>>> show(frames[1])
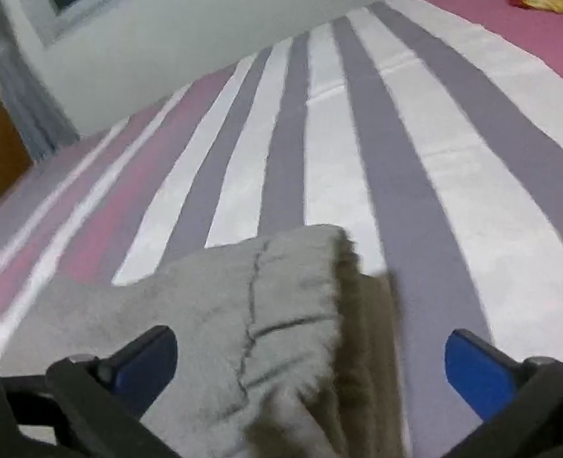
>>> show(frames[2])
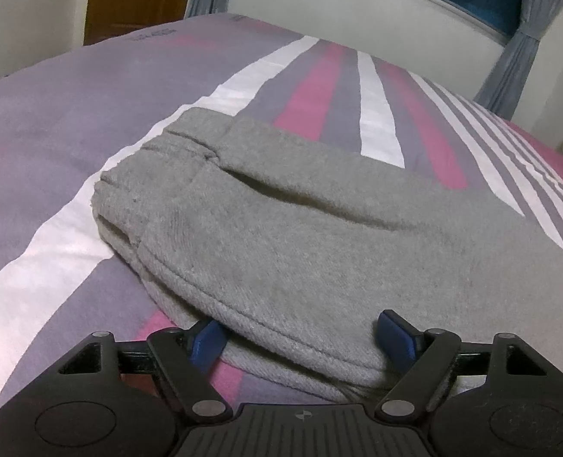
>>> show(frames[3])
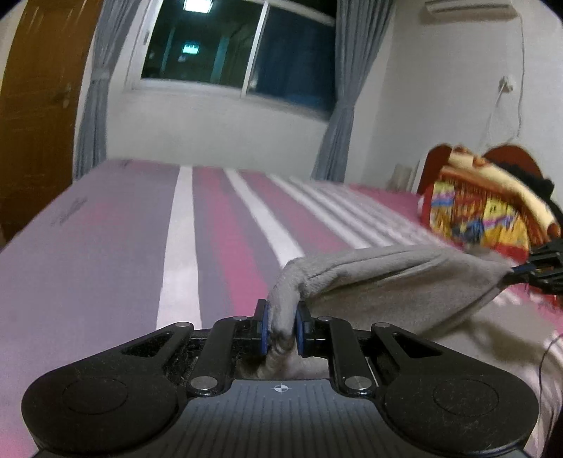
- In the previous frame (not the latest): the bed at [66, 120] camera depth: 260 mm.
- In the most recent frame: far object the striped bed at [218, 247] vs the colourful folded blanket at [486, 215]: The colourful folded blanket.
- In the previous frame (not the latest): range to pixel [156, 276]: 143 mm.
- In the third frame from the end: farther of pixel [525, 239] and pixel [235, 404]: Pixel [525, 239].
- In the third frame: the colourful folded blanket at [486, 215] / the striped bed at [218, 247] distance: 1011 mm.
